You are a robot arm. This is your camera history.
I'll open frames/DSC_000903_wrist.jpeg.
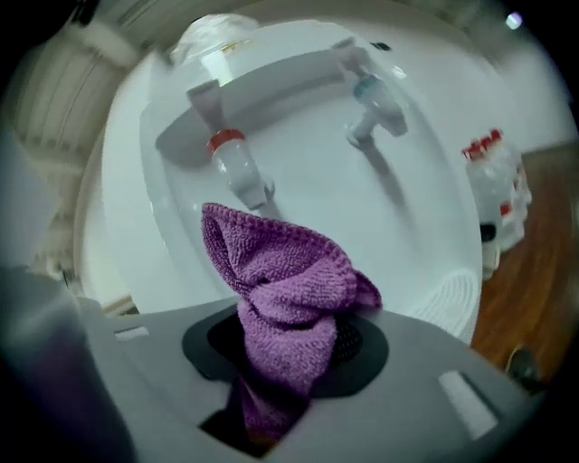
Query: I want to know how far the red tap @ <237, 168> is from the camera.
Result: ~2.5 in.
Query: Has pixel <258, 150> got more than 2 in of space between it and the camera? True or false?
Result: True.
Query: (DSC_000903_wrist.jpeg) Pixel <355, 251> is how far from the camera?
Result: ~4.2 in.
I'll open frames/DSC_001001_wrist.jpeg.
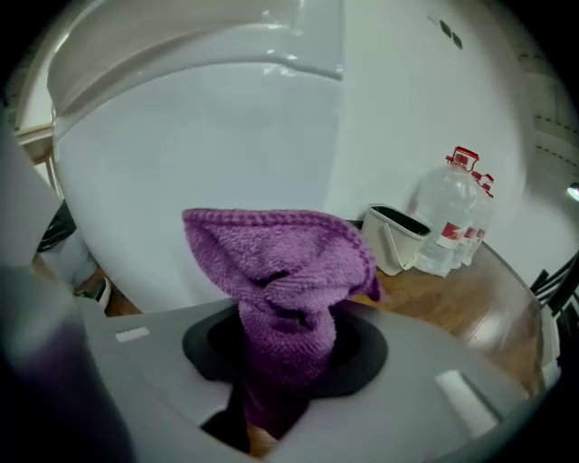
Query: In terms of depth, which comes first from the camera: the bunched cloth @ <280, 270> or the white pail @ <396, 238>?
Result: The bunched cloth.
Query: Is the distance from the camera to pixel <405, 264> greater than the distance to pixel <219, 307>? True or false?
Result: True.
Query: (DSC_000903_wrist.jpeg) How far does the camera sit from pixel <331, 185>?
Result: ~4.2 in.
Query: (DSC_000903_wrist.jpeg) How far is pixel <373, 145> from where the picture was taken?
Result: ~4.0 in.
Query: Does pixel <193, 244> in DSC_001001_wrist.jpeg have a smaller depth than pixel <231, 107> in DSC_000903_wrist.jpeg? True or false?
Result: True.
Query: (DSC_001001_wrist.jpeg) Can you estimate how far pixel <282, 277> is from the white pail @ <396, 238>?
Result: ~18.6 in.
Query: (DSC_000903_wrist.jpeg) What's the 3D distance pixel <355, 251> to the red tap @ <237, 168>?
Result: ~4.1 in.
